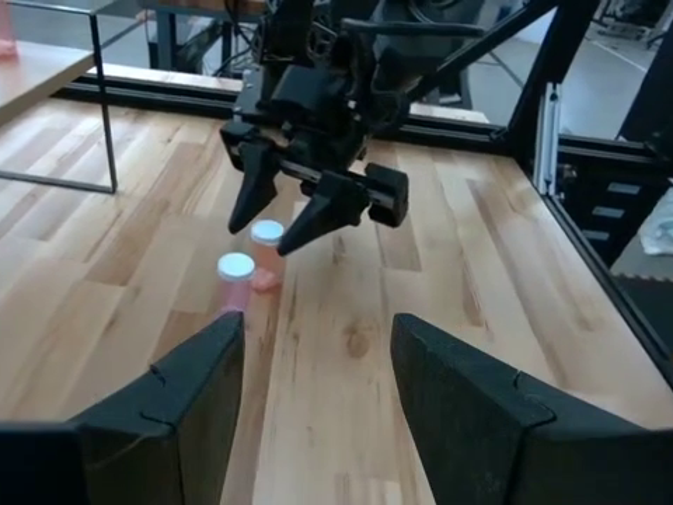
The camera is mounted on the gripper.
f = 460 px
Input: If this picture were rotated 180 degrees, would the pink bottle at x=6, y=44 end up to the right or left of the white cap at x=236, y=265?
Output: right
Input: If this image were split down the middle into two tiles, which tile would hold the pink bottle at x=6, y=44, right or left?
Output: left
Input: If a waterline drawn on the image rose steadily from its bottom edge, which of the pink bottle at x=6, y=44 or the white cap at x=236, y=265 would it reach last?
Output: the pink bottle
